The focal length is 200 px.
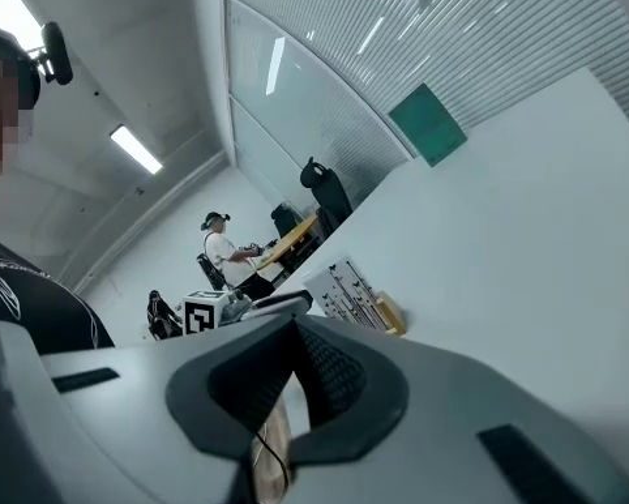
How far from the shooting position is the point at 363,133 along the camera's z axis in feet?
3.392

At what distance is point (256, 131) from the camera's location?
1.966 m

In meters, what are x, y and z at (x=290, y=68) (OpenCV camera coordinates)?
(-0.136, -1.171, 0.930)

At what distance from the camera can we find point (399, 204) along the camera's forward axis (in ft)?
2.072

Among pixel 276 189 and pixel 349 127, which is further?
pixel 276 189

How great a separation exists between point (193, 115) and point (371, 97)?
3778 millimetres

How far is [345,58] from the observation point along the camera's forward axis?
680 millimetres

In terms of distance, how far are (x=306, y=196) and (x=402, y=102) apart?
197.9 centimetres

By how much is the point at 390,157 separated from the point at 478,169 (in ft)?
2.439

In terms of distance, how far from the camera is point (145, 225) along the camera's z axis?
3.257 metres

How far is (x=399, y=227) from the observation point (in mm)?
515

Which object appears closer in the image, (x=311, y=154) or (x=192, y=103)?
(x=311, y=154)

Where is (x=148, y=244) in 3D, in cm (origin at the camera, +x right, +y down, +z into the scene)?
(-361.8, -4.0, 347.0)

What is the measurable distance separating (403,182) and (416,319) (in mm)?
676

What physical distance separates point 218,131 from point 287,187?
5.834 ft

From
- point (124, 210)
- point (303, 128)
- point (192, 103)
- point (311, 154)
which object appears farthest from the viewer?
point (124, 210)

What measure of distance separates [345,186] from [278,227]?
103.55 inches

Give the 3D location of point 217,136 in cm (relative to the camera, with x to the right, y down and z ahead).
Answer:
(-189.7, -222.4, 314.0)

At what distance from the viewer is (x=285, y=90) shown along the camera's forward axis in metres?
1.142

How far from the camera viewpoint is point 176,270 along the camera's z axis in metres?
3.670

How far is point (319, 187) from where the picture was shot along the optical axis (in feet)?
4.698

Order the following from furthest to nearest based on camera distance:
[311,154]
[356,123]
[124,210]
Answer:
[124,210] → [311,154] → [356,123]
